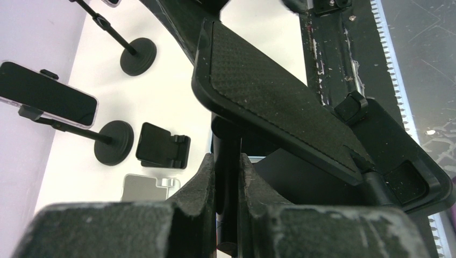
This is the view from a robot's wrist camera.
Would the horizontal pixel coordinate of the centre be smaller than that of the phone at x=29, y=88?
no
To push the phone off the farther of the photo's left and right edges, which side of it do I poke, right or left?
left
